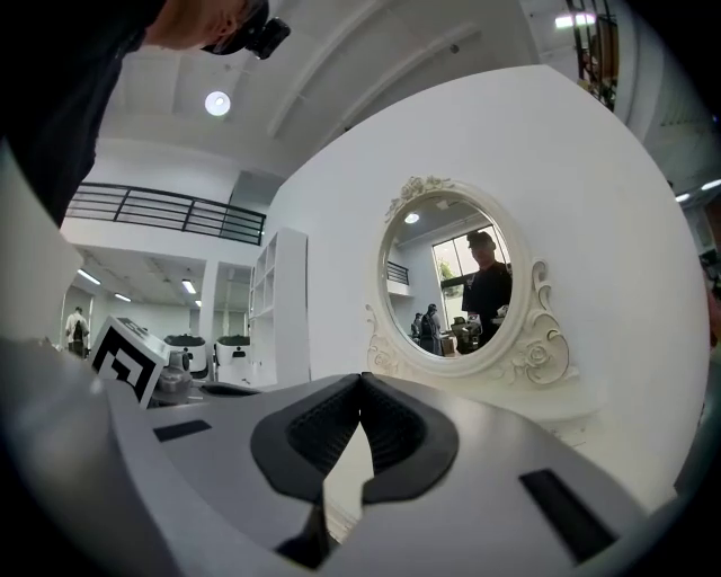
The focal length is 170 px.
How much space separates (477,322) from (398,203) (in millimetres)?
508

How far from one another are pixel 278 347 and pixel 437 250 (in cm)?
103.8

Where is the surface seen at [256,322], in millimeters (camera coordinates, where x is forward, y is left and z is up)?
(1452, 991, -313)

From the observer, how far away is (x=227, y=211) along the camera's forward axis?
111.13 inches

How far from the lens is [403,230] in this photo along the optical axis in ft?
2.100

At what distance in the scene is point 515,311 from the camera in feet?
1.091

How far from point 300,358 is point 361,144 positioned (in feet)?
4.979

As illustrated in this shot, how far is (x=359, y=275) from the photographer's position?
2.616 feet

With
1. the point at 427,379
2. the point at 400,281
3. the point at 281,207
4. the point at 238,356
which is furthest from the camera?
the point at 281,207

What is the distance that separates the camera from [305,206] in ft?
4.795

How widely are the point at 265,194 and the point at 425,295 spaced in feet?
16.761

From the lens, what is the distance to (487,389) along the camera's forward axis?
35.7 cm

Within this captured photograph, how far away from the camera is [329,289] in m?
0.980

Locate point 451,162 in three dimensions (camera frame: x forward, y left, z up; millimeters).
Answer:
(498, -331, 467)

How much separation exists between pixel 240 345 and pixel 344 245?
191.6 centimetres

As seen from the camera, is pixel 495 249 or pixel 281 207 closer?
pixel 495 249

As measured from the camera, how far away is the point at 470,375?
39.6 centimetres

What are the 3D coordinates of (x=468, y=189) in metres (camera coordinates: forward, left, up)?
(0.435, -0.333, 0.311)

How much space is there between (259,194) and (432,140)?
485.4 cm

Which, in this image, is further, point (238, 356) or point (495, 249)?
point (238, 356)

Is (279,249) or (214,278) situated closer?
(279,249)

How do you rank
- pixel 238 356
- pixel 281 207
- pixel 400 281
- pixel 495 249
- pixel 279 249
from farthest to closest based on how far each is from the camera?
1. pixel 281 207
2. pixel 238 356
3. pixel 279 249
4. pixel 400 281
5. pixel 495 249

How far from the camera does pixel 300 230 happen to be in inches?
58.24
